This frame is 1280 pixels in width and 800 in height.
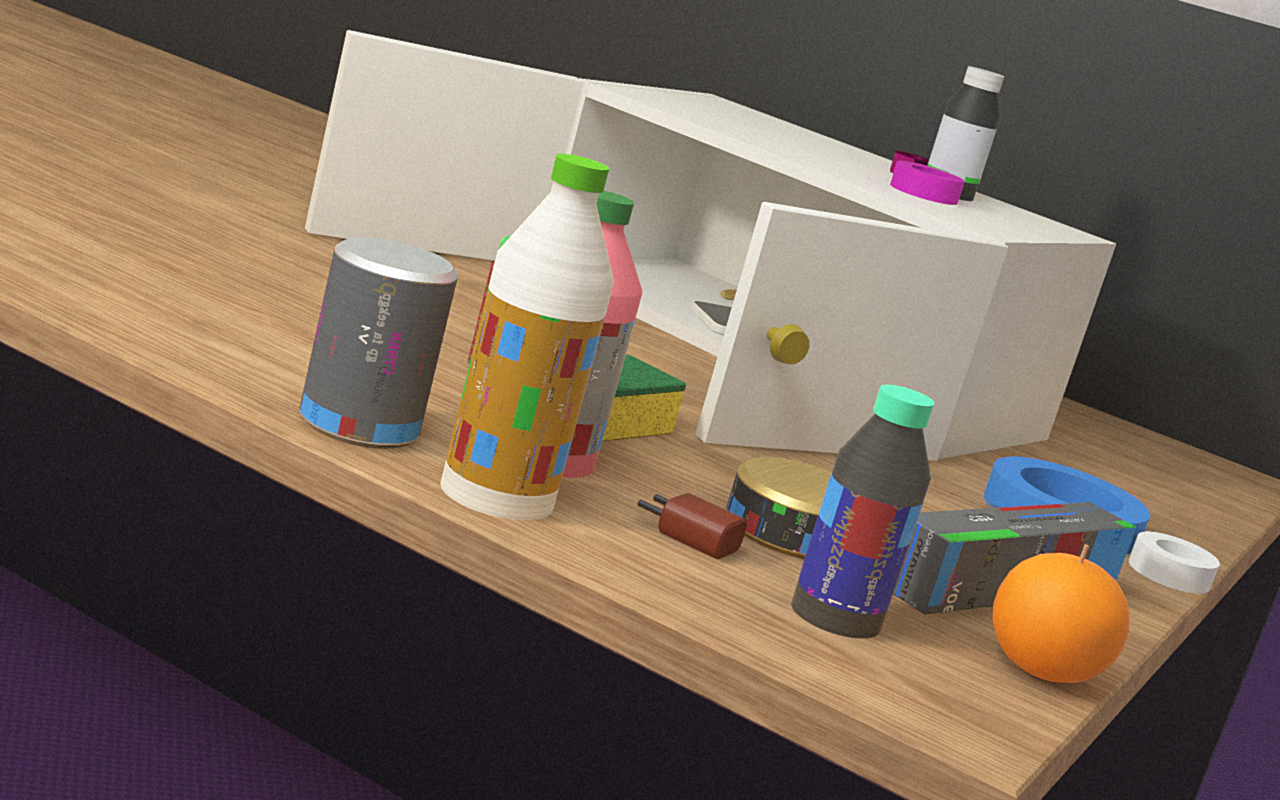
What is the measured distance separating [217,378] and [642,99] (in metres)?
0.553

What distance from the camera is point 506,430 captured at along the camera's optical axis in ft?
3.229

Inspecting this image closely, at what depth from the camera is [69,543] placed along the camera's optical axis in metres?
2.323

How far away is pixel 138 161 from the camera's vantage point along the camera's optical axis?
5.158 feet

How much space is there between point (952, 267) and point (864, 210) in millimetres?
329

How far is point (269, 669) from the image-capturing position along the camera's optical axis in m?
2.180

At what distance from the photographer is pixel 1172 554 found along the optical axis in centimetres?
120.4

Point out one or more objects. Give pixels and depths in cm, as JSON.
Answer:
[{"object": "box", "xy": [994, 544], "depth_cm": 104.6}]

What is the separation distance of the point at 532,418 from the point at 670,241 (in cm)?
74.3

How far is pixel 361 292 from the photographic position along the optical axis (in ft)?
3.340

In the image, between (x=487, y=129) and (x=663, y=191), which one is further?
(x=663, y=191)

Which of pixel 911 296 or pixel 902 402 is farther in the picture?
pixel 911 296

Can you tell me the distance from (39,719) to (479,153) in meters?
0.973

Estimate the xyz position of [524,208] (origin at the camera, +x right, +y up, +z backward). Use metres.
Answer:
(-0.101, 0.167, -1.552)

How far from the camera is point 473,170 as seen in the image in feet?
4.984

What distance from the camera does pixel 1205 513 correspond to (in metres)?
1.397

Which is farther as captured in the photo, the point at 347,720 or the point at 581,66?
the point at 347,720

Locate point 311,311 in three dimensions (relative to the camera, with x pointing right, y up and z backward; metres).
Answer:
(-0.237, 0.064, -1.280)
